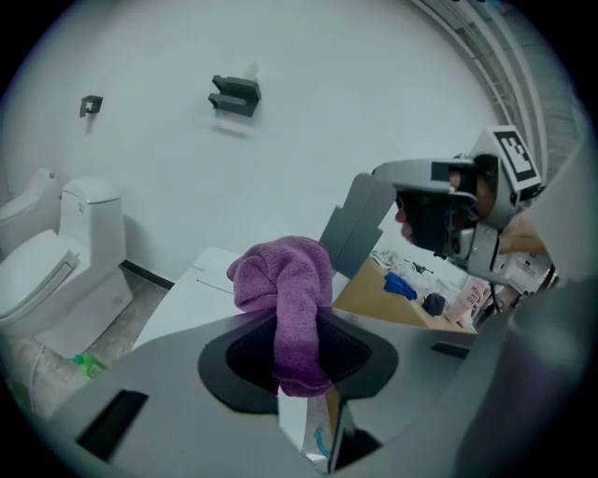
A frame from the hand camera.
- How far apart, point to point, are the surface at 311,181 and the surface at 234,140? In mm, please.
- About 345 millimetres apart.
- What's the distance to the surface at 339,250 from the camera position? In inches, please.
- 5.2 inches from the camera.
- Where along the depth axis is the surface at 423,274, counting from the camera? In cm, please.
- It's about 69.8 centimetres away.
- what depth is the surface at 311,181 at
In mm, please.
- It's about 536 millimetres away.
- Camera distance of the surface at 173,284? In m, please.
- Approximately 0.684 metres.
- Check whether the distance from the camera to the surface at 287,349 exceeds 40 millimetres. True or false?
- True
